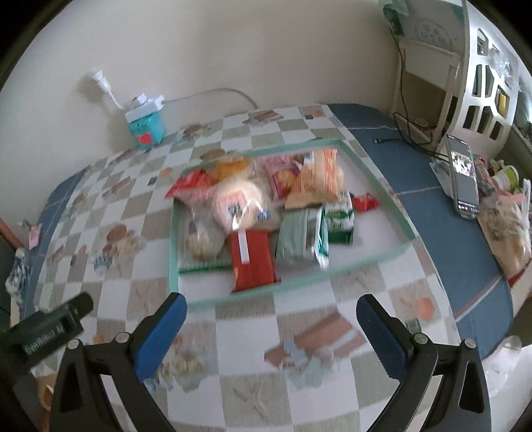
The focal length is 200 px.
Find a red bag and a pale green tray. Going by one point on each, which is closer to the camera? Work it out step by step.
Red bag: pixel (253, 267), depth ≈ 20.7 cm
Pale green tray: pixel (385, 200), depth ≈ 25.6 cm
Depths: 20.7 < 25.6
Answer: red bag
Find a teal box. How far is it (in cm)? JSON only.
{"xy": [148, 129], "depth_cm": 41.3}
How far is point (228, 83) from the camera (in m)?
0.43
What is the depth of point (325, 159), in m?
0.24
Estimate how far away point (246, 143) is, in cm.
39.5
